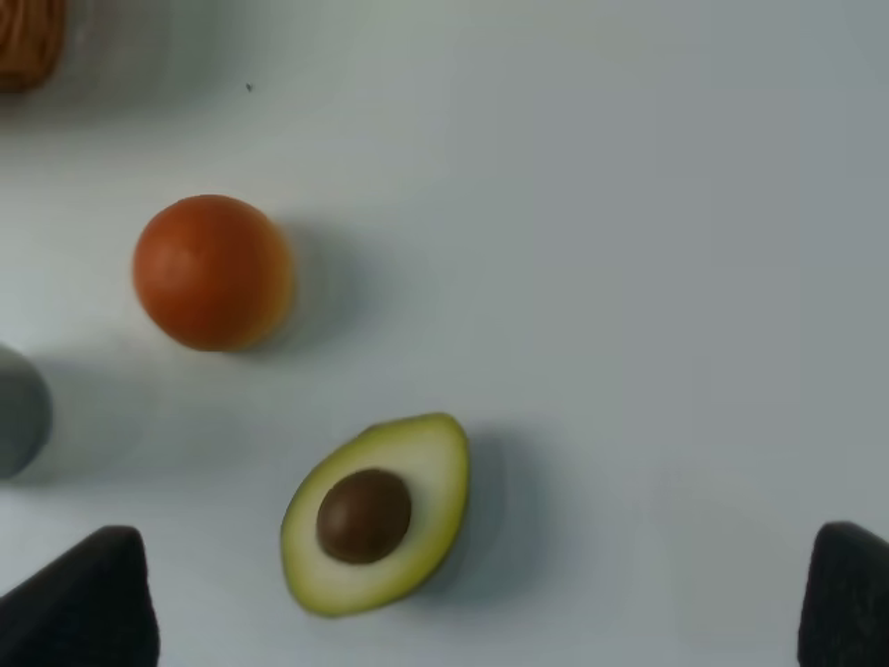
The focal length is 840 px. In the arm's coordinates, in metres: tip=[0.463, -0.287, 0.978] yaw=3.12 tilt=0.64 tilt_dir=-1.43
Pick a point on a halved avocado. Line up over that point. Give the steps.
Halved avocado: pixel (374, 514)
Where the gripper would land: (500, 537)
Error right in the image ≈ -0.046 m
Error up in the image ≈ 0.009 m
Image right, in the arm's axes = (cos(yaw), sin(yaw)) = (cos(3.12), sin(3.12)) = (-1.000, 0.022)
Image up, in the arm's axes = (-sin(yaw), cos(yaw)) = (-0.022, -1.000)
Move = error right · image right + error up · image up = -0.046 · (-1.000, 0.022) + 0.009 · (-0.022, -1.000) = (0.046, -0.010) m
New position = tip + move = (0.463, -0.287) + (0.046, -0.010) = (0.509, -0.297) m
Length of the move = √(0.046² + (-0.010)²) = 0.047 m
Lined up to begin with (within 0.02 m)? 0.047 ≥ 0.02, so no
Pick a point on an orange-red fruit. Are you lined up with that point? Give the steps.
Orange-red fruit: pixel (211, 271)
Where the gripper would land: (500, 537)
Error right in the image ≈ -0.110 m
Error up in the image ≈ 0.103 m
Image right, in the arm's axes = (cos(yaw), sin(yaw)) = (cos(3.12), sin(3.12)) = (-1.000, 0.022)
Image up, in the arm's axes = (-sin(yaw), cos(yaw)) = (-0.022, -1.000)
Move = error right · image right + error up · image up = -0.110 · (-1.000, 0.022) + 0.103 · (-0.022, -1.000) = (0.108, -0.105) m
New position = tip + move = (0.463, -0.287) + (0.108, -0.105) = (0.571, -0.392) m
Length of the move = √(0.108² + (-0.105)²) = 0.151 m
Lined up (within 0.02 m)? 0.151 ≥ 0.02, so no
